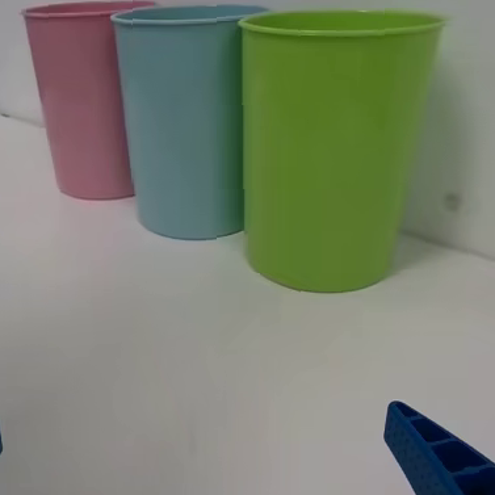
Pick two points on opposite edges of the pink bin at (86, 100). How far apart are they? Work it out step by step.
Physical span ~ 26.3 cm
Edges: (87, 3), (93, 200)
Apparent span = sqrt((93 - 87)**2 + (200 - 3)**2) = 197 px
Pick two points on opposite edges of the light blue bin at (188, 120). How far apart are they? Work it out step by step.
Physical span ~ 26.6 cm
Edges: (188, 7), (188, 239)
Apparent span = 239 - 7 = 232 px
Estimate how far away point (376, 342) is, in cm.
41.6
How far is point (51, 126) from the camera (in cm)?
65.5
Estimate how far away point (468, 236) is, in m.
0.527
